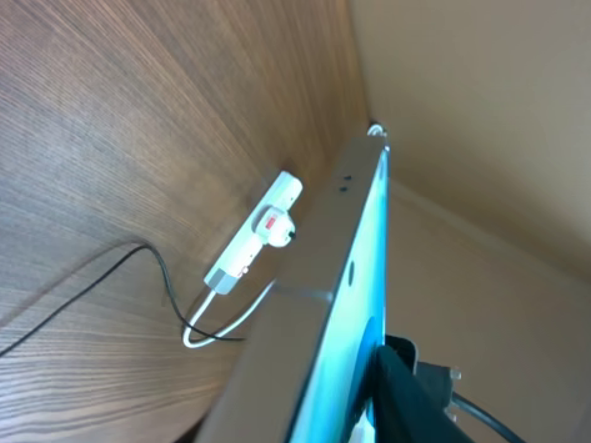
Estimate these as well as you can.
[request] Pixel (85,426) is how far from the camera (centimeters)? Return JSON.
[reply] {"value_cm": 54.4}
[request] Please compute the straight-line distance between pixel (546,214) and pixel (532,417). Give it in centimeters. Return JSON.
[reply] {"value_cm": 43.3}
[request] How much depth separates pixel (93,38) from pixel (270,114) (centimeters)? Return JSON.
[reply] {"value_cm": 21.7}
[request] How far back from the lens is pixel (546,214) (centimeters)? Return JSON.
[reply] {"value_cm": 68.2}
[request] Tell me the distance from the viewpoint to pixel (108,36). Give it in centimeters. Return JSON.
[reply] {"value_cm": 30.5}
